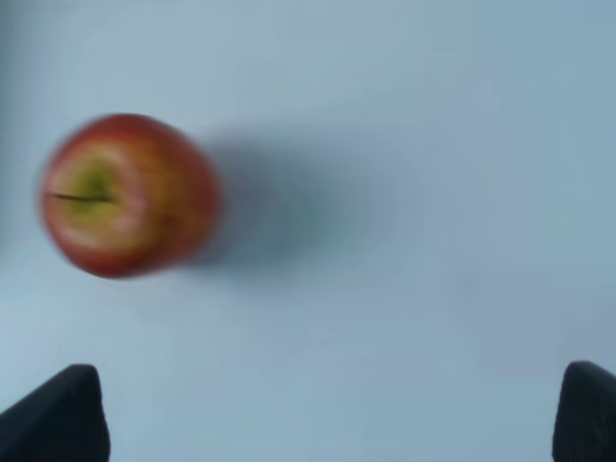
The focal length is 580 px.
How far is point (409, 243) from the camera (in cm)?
31.3
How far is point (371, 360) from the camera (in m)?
0.31
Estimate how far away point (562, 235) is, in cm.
30.2
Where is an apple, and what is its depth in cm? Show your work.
Position in the image: (131, 201)
Endpoints: (50, 234), (204, 157)
Span in pixels = sqrt((204 - 50)^2 + (234 - 157)^2) = 172 px
Physical span: about 7.7 cm
Distance from the camera = focal length * physical span / span in pixels = 580 * 7.7 / 172 = 26.0 cm
